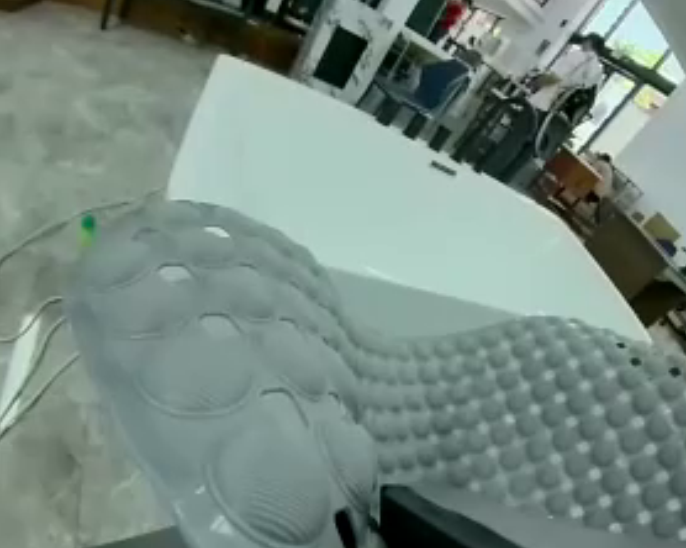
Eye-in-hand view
(1) What is the direct line distance between the surface at (428, 60) and the tub @ (368, 206)? Tell me briefly.
Solution: Roughly 2.89 metres.
(2) Between the tub @ (368, 206) and the surface at (415, 141), which is nearer the lens? Tell me briefly.
Solution: It looks like the tub @ (368, 206) is nearer.
(3) Please tell me the depth of the surface at (618, 166) as seen from the camera. Tell me briefly.
Solution: Roughly 4.95 metres.
(4) The surface at (282, 60) and the surface at (630, 119): which one is nearer to the camera? Tell me briefly.
Solution: The surface at (282, 60) is closer to the camera.
(5) In three-dimensional space, how far apart are the surface at (282, 144) and the surface at (280, 1)? Tell me briefly.
Solution: Best guess: 2.90 metres.
(6) What distance is the surface at (280, 1) from the camera at? Tell me briefly.
Solution: It's roughly 2.71 metres from the lens.
(7) Estimate how far from the lens the surface at (282, 144) is. Tell me briefly.
Solution: It's about 0.67 metres away.
(8) What is the depth value of the surface at (428, 60)? Tell me briefly.
Solution: 2.90 metres from the camera.
